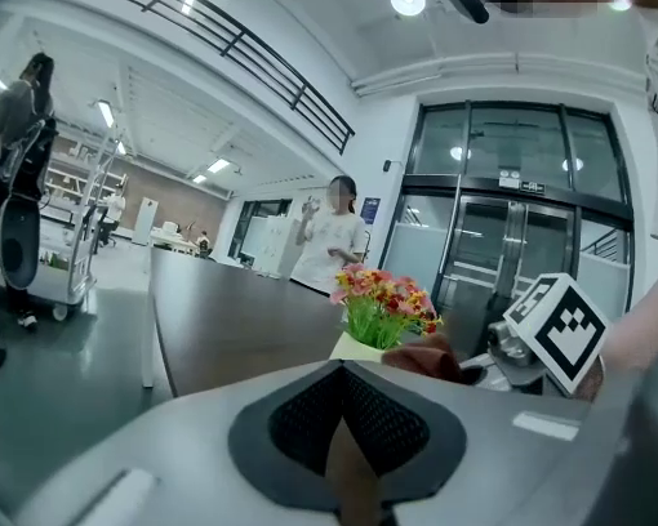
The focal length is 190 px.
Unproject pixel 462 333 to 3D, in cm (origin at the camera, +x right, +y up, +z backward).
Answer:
(181.8, -97.1, -222.6)

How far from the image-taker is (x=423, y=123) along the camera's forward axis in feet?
10.699

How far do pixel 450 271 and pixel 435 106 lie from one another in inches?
138.11

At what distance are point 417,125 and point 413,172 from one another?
107.9 centimetres

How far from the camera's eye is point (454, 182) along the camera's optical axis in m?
2.558

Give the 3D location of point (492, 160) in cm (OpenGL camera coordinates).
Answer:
(264.8, 171.5, -235.7)

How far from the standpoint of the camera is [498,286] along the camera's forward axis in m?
1.991

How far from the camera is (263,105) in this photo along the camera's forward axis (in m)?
2.142

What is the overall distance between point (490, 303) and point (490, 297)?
0.088m

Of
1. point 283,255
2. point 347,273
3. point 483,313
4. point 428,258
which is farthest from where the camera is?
point 283,255

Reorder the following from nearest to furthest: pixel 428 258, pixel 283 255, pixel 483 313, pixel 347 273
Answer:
pixel 347 273
pixel 483 313
pixel 428 258
pixel 283 255

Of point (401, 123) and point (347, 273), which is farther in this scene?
point (401, 123)

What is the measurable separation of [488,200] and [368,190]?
1.946 m

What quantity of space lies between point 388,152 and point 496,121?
2170 mm

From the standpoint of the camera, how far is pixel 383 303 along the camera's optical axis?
0.915 ft

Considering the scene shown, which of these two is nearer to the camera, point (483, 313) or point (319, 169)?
point (483, 313)

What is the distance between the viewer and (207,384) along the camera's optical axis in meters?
0.185

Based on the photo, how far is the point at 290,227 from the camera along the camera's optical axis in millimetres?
3579

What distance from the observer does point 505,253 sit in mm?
2003

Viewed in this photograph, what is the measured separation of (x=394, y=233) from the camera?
10.504 ft

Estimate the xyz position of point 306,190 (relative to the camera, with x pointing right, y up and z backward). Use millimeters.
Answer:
(-542, 1715, -4417)

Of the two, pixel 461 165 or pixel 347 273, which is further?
pixel 461 165

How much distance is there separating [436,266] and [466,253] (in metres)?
0.473
